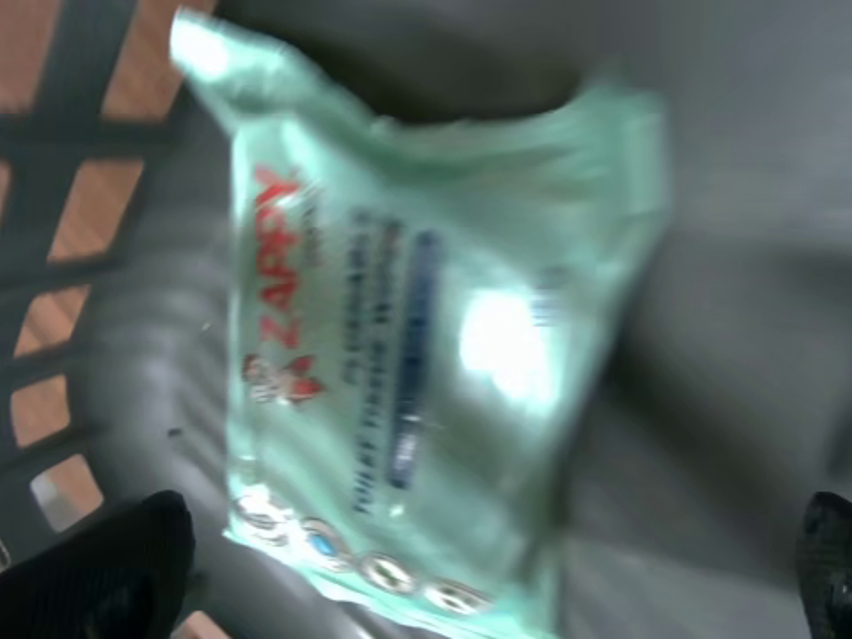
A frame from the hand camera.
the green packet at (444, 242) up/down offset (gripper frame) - up 4.4 centimetres
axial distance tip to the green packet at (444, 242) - 1.3 centimetres
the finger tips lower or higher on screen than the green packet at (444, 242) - lower
